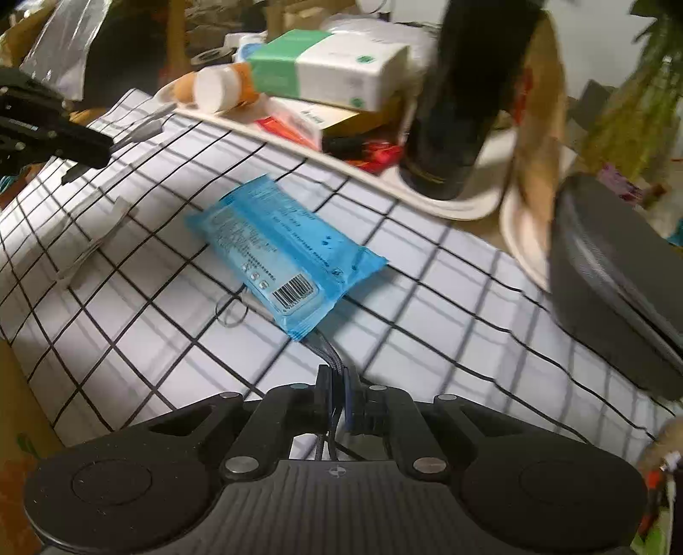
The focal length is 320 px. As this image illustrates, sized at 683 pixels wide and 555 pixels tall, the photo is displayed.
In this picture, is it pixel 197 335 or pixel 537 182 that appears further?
pixel 537 182

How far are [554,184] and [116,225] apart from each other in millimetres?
353

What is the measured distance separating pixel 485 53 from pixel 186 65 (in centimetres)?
68.4

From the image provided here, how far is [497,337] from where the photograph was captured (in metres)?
0.199

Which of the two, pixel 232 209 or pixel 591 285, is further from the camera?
pixel 232 209

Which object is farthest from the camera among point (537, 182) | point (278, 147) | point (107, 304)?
point (278, 147)

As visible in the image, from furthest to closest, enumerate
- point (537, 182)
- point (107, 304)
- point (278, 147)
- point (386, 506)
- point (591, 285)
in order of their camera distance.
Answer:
point (278, 147)
point (537, 182)
point (107, 304)
point (591, 285)
point (386, 506)

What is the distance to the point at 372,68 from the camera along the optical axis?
0.208m

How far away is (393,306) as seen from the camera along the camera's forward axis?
205 mm

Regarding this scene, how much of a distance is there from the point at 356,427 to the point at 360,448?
7.7 centimetres

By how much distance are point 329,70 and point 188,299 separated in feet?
0.705

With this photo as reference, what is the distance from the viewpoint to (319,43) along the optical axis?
23.2cm

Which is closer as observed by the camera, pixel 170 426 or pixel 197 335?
pixel 170 426

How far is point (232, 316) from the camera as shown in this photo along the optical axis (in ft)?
0.630

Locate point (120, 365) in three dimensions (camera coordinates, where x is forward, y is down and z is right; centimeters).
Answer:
(16.7, 4.4, -13.9)

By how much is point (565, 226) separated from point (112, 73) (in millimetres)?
697

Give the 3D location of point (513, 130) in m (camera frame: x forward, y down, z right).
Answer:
(0.340, -0.222, 0.236)

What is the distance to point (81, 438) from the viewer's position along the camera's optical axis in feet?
0.455

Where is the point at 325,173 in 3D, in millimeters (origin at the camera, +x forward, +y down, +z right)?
(263, -106, -11)

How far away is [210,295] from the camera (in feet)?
0.648

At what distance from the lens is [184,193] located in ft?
0.790

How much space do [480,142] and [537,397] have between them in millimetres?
193

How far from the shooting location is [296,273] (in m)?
0.195
